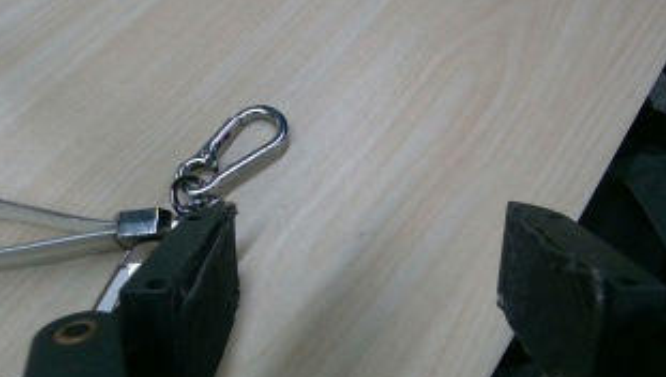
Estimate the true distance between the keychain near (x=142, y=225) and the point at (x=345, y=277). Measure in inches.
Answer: About 2.6in, straight-line.
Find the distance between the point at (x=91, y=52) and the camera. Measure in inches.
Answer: Roughly 7.5in from the viewpoint.
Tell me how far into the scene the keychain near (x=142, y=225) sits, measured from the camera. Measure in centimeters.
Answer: It's roughly 14.2cm from the lens.
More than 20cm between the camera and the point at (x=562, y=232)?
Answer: No
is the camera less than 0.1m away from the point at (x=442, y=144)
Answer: No
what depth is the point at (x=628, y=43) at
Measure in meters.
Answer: I'd estimate 0.195m.
